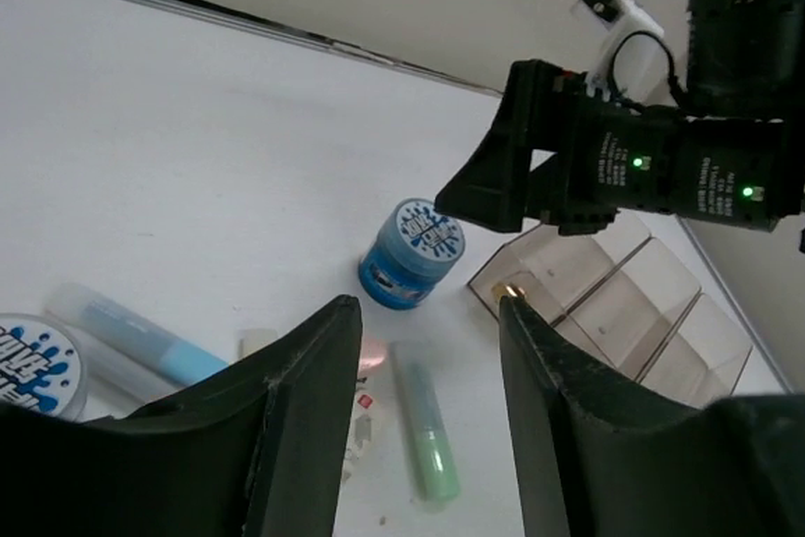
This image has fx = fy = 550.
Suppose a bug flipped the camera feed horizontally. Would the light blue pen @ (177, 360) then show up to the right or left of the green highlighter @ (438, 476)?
Right.
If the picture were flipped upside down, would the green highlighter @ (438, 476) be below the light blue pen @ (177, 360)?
No.
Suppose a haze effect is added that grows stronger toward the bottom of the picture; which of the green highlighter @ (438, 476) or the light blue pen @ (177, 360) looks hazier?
The green highlighter.
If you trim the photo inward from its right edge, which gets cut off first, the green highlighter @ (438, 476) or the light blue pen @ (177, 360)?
The green highlighter.
